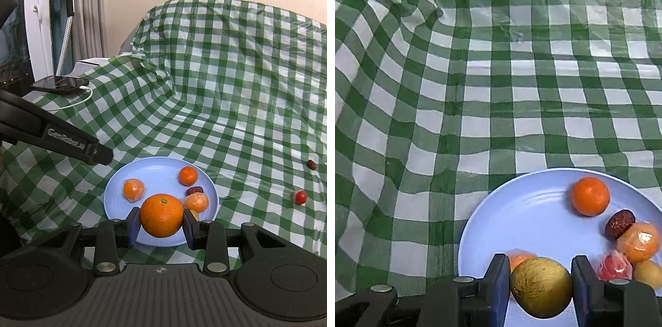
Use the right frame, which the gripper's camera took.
Would you say the bare mandarin at [591, 196] is wider than 2 in? Answer in JSON. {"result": false}
Find the distance between the bare mandarin at [591, 196] and the camera. Answer in inches. Answer in JSON. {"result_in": 14}
Next, the distance between the bare mandarin at [591, 196] and the dull yellow-green round fruit at [541, 286]. Answer in inches. Answer in JSON. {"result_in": 9}
Calculate the distance from the green checked cloth at [553, 37] to the dark red date at [620, 223]. Answer in inches. Answer in JSON. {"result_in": 13}
